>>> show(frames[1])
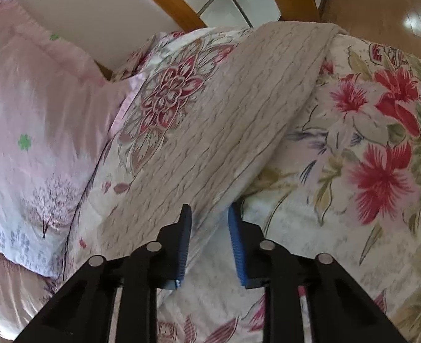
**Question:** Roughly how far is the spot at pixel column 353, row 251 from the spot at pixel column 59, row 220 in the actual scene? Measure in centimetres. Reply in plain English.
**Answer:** The distance from the spot at pixel column 353, row 251 to the spot at pixel column 59, row 220 is 38.6 cm.

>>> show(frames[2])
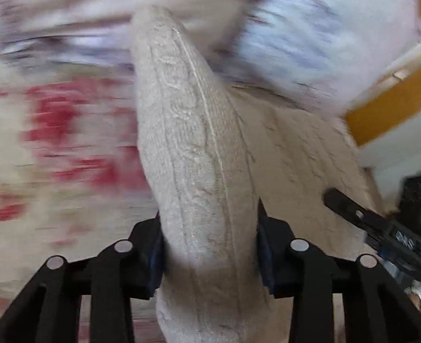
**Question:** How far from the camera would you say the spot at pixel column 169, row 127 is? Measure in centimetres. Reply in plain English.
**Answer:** The image puts the spot at pixel column 169, row 127 at a depth of 9.6 cm.

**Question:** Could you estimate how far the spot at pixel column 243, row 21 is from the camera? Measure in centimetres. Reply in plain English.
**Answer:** Judging by eye, the spot at pixel column 243, row 21 is 25.8 cm from the camera.

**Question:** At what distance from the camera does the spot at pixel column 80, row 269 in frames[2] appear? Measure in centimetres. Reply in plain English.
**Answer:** The camera is separated from the spot at pixel column 80, row 269 in frames[2] by 7.2 cm.

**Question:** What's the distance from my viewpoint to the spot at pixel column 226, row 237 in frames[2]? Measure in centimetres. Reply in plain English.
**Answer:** The image puts the spot at pixel column 226, row 237 in frames[2] at a depth of 8.8 cm.

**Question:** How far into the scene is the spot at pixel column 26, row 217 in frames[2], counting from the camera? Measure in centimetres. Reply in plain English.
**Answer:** Along the camera's viewing axis, the spot at pixel column 26, row 217 in frames[2] is 12.2 cm out.

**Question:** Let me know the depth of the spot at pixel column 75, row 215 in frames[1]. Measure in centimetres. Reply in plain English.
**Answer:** The image puts the spot at pixel column 75, row 215 in frames[1] at a depth of 29.3 cm.

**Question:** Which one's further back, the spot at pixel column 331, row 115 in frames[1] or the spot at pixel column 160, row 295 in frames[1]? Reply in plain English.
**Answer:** As for the spot at pixel column 331, row 115 in frames[1] and the spot at pixel column 160, row 295 in frames[1], the farther away is the spot at pixel column 160, row 295 in frames[1].

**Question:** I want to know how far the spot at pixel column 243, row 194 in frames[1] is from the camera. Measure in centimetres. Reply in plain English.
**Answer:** The spot at pixel column 243, row 194 in frames[1] is at a depth of 12.3 cm.

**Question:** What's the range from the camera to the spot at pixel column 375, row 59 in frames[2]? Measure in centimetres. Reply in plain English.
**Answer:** The spot at pixel column 375, row 59 in frames[2] has a depth from the camera of 33.4 cm.

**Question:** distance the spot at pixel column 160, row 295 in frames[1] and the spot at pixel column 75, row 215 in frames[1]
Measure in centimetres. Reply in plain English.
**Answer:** The 3D distance between the spot at pixel column 160, row 295 in frames[1] and the spot at pixel column 75, row 215 in frames[1] comes to 26.8 cm.

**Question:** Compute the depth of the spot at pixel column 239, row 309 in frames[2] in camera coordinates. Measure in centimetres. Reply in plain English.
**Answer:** The range from the camera to the spot at pixel column 239, row 309 in frames[2] is 8.5 cm.

